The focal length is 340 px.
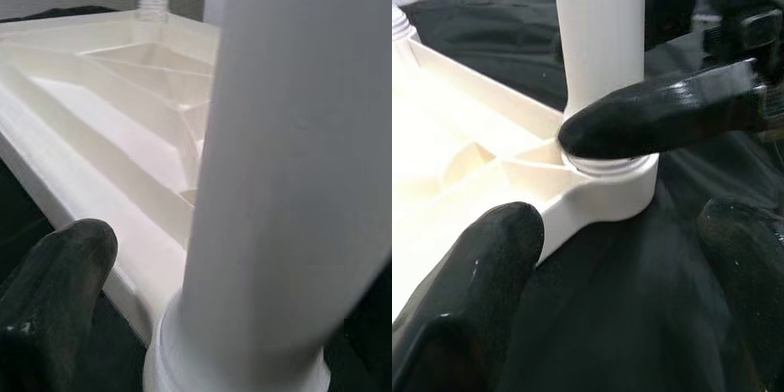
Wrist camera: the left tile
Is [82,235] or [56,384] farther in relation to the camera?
[82,235]

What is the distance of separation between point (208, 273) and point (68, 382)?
3.1 centimetres

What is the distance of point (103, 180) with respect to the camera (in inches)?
6.79

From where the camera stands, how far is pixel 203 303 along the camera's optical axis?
2.57 inches

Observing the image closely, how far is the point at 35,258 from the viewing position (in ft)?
0.22

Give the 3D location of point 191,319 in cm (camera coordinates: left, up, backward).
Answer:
(0.1, -2.5, -6.9)

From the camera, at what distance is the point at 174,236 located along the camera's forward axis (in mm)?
141

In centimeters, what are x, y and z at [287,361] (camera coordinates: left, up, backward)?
(-1.7, -3.2, -6.6)

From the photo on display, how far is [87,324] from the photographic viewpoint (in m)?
0.07

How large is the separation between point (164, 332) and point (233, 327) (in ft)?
0.08

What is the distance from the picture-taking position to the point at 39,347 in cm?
5.4

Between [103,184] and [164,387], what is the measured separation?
116mm

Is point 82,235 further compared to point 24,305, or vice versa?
point 82,235

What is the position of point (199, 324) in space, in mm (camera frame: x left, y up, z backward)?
(-1, -25, -67)

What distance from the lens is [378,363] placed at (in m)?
0.06

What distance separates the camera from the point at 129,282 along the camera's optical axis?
114mm

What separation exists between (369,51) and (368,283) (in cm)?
4.3

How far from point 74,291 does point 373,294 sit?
0.06 meters

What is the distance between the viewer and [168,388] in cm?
7.2

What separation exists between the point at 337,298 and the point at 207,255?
2.5 centimetres
